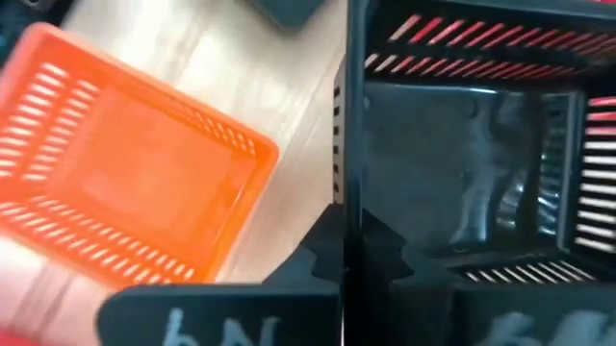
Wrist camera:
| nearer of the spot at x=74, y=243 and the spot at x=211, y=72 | spot at x=74, y=243 |
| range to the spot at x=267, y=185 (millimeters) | 233 |
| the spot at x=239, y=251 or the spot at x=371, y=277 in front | spot at x=371, y=277 |
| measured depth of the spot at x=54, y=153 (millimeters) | 216 |
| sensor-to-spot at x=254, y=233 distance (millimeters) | 231 |
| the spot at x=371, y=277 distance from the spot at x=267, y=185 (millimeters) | 173 |
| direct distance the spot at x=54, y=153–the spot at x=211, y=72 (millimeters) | 123 |
